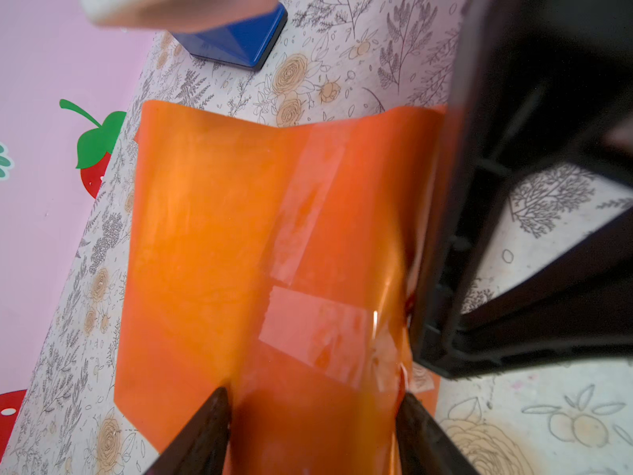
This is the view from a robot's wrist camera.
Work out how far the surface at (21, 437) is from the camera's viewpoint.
Roughly 33.8 cm from the viewpoint.
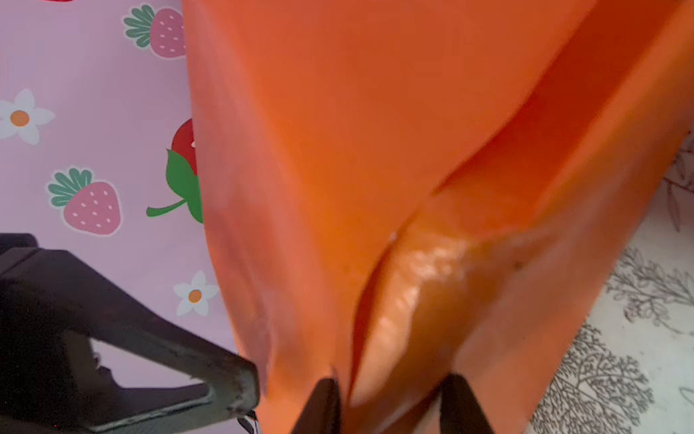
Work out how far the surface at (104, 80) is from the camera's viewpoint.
Roughly 61.8 cm from the viewpoint.
